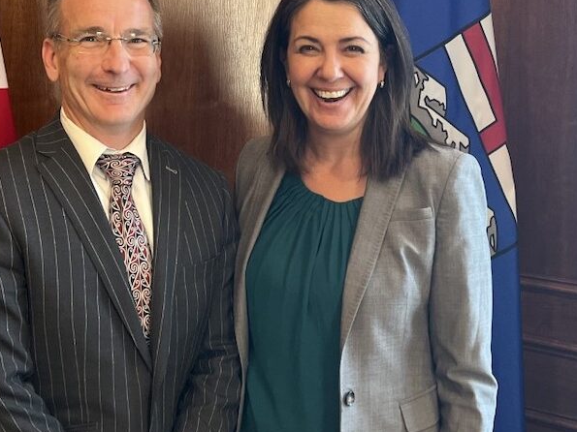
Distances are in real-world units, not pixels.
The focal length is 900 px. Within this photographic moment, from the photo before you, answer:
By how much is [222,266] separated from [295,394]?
0.90ft

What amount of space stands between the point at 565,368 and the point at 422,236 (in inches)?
42.8

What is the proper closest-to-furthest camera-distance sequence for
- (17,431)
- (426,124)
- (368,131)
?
1. (17,431)
2. (368,131)
3. (426,124)

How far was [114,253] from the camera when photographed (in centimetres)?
150

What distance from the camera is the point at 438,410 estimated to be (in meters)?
1.65

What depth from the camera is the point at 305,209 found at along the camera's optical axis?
5.48ft

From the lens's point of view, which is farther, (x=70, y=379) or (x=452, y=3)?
(x=452, y=3)

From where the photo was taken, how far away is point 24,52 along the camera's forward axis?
1917mm

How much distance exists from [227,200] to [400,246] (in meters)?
0.38

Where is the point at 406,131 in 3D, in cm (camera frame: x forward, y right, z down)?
(168, 22, -16)

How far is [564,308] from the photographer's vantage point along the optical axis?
8.02 ft

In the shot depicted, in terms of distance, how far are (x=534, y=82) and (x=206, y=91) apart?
0.89 metres

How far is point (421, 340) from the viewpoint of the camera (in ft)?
5.31

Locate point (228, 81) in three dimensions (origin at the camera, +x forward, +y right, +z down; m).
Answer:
(2.26, -0.15, -0.34)

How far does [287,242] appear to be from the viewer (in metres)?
1.65

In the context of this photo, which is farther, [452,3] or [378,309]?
[452,3]

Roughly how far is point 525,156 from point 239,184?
3.22 feet

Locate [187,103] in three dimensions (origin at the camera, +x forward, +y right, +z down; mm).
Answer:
(2176, -244, -272)

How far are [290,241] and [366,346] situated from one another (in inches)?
9.4

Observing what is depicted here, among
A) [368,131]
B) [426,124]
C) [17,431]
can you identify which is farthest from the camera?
[426,124]

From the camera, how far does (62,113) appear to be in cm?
161

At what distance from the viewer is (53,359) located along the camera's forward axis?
57.9 inches

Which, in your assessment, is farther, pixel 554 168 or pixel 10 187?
pixel 554 168
